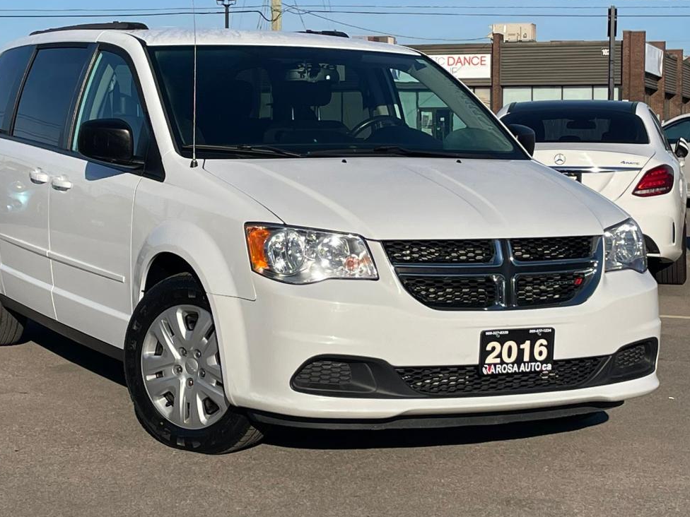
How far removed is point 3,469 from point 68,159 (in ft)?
5.91

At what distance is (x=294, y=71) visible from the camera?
232 inches

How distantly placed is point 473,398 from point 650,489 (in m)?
0.75

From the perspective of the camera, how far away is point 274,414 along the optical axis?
4531 millimetres

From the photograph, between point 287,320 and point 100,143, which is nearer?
point 287,320

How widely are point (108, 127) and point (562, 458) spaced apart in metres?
2.39

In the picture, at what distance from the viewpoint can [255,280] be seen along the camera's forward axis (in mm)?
4451

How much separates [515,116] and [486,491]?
640 cm

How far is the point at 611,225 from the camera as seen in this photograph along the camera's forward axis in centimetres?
493

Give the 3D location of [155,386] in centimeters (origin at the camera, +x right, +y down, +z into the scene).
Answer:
(-78, 53, 501)

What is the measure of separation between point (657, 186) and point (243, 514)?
5810mm

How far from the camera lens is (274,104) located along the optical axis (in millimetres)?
5638

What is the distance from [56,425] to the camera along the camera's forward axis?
538 cm

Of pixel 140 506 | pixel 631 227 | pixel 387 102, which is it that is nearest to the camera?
pixel 140 506

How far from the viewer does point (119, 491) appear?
444 centimetres

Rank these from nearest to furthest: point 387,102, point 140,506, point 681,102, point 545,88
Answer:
point 140,506 < point 387,102 < point 545,88 < point 681,102

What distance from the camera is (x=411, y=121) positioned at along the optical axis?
6.06 meters

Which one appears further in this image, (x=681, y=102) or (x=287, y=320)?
(x=681, y=102)

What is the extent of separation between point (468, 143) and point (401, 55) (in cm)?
86

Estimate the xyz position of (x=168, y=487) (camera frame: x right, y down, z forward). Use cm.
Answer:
(-65, 85, 449)

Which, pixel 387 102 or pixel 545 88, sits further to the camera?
pixel 545 88

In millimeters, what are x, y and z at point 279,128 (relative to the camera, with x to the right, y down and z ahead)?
(-299, -597, 5536)

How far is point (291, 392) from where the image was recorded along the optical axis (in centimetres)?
444
